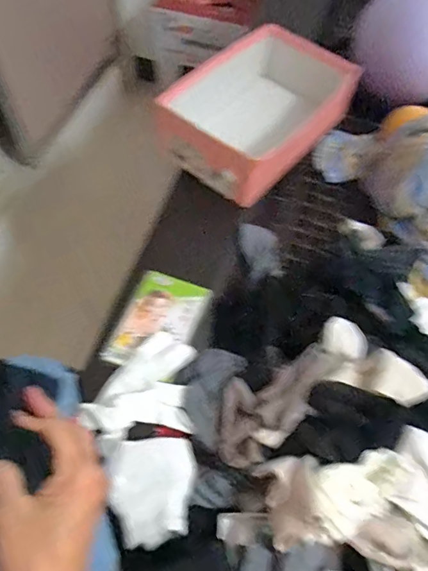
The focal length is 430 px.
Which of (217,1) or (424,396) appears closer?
(424,396)

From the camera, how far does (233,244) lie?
61.8 centimetres

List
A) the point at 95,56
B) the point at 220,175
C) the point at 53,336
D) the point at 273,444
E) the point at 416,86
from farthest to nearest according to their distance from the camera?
the point at 95,56 → the point at 53,336 → the point at 416,86 → the point at 220,175 → the point at 273,444

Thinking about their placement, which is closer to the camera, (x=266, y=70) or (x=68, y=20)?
(x=266, y=70)

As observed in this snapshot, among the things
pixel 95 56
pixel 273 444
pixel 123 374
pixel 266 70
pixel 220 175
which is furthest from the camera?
pixel 95 56

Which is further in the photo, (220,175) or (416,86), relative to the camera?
(416,86)

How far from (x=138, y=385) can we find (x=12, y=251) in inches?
34.30

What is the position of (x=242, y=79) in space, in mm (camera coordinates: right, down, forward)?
(47, -338, 712)

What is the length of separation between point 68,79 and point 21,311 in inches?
31.68

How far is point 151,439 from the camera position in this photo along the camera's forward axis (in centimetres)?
45.5

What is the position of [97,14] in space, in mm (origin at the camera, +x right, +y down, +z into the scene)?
(-344, -801, 1283)

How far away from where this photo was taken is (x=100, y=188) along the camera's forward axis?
1.215 metres

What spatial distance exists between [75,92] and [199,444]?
4.607 ft

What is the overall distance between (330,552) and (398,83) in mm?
798

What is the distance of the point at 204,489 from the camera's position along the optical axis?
468mm

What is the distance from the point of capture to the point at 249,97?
734 millimetres

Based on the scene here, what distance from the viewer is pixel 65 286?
122.0 cm

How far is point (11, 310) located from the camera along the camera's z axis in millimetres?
1183

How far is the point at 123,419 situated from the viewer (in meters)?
0.462

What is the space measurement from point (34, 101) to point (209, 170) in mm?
1023

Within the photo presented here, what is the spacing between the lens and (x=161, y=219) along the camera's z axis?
0.638 m

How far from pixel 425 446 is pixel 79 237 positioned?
3.376 feet

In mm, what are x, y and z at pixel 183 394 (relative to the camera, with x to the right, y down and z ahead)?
(-35, 124, 494)
